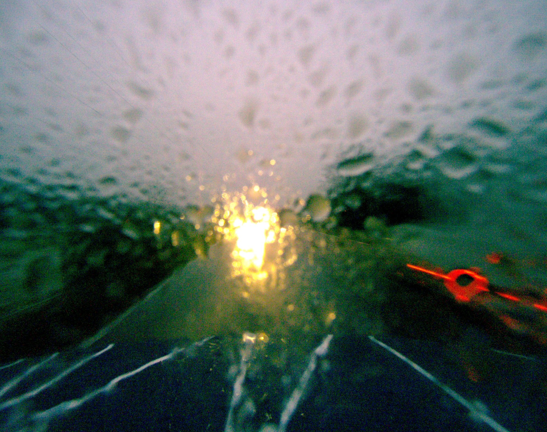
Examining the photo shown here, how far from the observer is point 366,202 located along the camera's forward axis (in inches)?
883

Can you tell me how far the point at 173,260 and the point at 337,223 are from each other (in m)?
28.5

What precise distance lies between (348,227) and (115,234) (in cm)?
2213

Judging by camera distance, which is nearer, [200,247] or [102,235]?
[102,235]

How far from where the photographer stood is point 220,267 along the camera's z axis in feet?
25.2

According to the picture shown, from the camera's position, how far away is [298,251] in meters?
10.5

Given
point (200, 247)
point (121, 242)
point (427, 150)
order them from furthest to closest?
point (427, 150)
point (200, 247)
point (121, 242)

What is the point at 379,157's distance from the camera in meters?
34.1

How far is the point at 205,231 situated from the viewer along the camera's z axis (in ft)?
234

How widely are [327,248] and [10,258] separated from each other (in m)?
38.3

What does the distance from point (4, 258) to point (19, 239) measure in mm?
31386

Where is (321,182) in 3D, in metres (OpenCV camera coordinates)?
(7.63, -5.38, 38.38)

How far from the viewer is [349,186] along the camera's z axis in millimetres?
31300

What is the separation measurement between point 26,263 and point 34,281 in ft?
35.6

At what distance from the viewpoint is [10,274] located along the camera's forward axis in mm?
19230

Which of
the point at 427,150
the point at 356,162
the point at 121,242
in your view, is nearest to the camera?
the point at 121,242

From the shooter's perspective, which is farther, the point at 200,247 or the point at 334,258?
the point at 200,247

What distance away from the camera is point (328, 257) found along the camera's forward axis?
9.17m

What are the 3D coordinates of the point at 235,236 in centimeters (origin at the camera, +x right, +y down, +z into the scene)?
(-41, 23, 252)

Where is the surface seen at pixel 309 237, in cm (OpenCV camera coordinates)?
(247, 153, 1675)

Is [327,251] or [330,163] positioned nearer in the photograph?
[327,251]

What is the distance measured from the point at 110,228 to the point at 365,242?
12.4 m

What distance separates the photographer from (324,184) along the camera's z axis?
38687 millimetres
